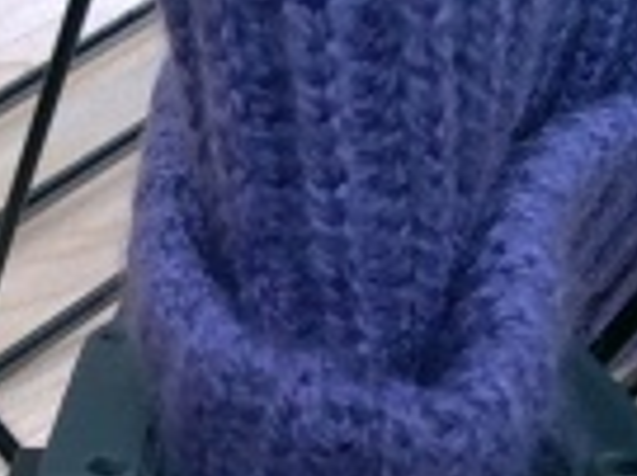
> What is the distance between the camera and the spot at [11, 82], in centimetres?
25.8cm.
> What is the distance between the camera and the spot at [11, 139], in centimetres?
25.3cm.
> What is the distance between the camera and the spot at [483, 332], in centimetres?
6.7cm.
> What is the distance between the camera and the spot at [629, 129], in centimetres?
8.3cm.
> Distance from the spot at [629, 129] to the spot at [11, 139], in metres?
0.198m.
